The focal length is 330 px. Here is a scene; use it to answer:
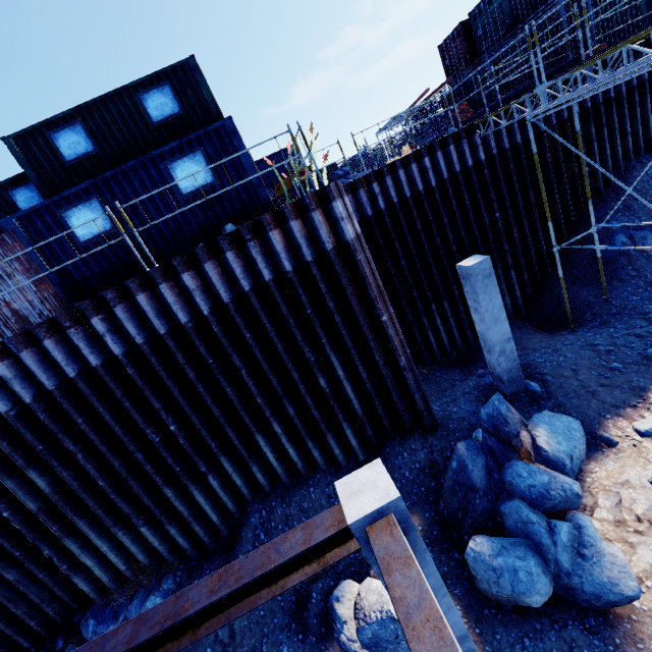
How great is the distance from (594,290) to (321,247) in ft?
36.2

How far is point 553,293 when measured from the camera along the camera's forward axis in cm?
1297

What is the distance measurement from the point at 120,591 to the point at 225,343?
705 centimetres

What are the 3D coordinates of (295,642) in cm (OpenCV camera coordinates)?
(-59, 623, 642)

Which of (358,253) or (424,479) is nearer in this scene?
(358,253)

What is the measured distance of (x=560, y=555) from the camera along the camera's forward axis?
536 centimetres

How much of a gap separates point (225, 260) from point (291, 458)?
16.9ft

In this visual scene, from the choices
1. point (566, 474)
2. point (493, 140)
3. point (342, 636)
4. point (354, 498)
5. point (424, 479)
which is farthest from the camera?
point (493, 140)

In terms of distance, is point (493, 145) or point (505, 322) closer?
point (505, 322)

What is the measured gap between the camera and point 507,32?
15.7 m

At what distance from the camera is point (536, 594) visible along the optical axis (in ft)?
16.7

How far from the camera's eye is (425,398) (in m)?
8.91

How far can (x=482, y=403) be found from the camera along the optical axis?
977 centimetres

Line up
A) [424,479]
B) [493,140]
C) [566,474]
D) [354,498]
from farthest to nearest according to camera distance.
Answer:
1. [493,140]
2. [424,479]
3. [566,474]
4. [354,498]

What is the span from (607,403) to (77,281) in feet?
46.0

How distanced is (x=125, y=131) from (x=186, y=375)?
815cm

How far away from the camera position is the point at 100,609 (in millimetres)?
8188

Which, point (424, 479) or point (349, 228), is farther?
point (424, 479)

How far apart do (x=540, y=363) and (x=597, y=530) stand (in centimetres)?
600

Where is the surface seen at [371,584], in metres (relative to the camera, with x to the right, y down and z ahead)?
(0.86, 4.92, 6.21)

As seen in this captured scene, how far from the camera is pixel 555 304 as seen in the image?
12.9 m

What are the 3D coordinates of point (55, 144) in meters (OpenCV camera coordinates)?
(-8.07, -5.43, 9.73)

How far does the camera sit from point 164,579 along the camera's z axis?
8008 millimetres
